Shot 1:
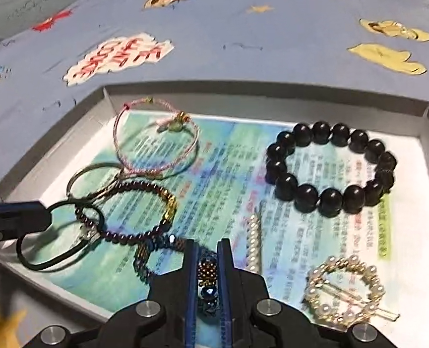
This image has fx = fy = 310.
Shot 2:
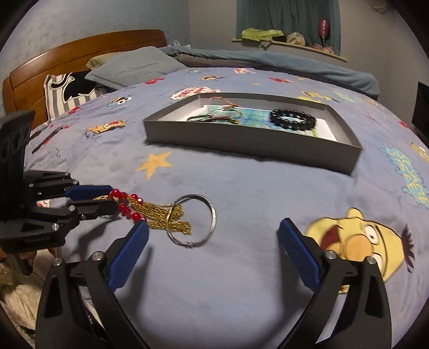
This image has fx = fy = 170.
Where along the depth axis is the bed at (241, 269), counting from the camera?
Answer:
The camera's distance to the bed at (241, 269) comes out to 4 in.
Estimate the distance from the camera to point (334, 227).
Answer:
The camera is separated from point (334, 227) by 4 in.
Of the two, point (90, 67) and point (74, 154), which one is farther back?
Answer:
In terms of distance to the camera, between point (90, 67) and point (74, 154) the larger belongs to point (90, 67).
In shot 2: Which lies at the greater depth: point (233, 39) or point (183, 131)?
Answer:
Comparing point (233, 39) with point (183, 131), the object at greater depth is point (233, 39).
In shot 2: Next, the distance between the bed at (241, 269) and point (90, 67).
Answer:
A string stretched from the bed at (241, 269) to point (90, 67) would measure 56 in.
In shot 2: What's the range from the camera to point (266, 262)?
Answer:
Point (266, 262) has a depth from the camera of 4 in.
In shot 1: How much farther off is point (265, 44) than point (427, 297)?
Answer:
Along the viewing axis, point (265, 44) lies beyond point (427, 297) by 10 in.
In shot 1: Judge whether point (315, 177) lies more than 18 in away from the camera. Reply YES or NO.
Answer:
NO
